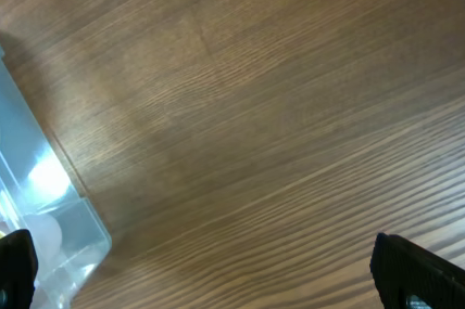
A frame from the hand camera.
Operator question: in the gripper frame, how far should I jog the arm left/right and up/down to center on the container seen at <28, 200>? Move the gripper 17.9 cm left and 14.0 cm down.
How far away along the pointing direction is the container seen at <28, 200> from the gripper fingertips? Approx. 20.2 cm.
